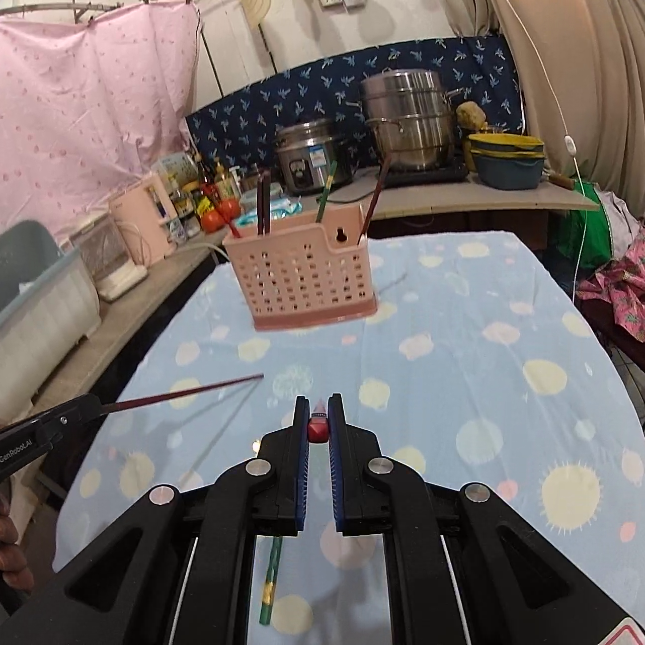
Question: Determine whether the pink holder is wider than 10 centimeters.
Answer: yes

Question: Give me the direct distance from the blue cloth at column 475, row 373 to the green chopstick at column 324, row 198.
Answer: 28.5 centimeters

Question: Between the pink holder and the blue cloth at column 475, row 373, which is nearer the lens?
Answer: the blue cloth

